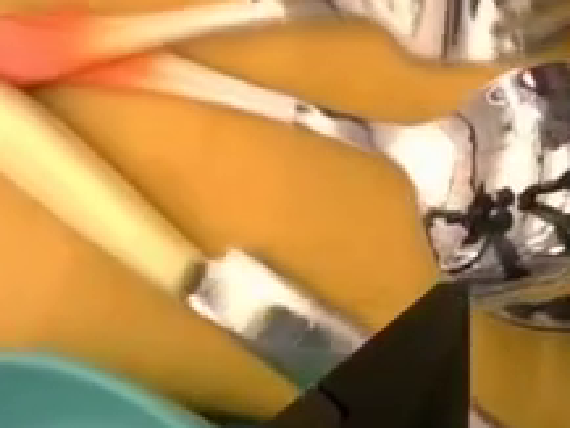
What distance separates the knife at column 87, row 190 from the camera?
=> about 7.9 in
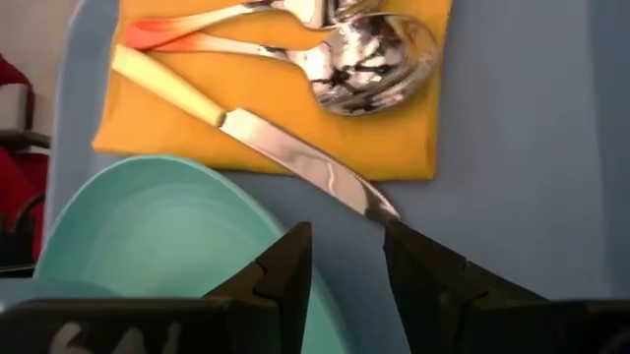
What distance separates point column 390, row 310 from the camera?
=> about 5.1 in
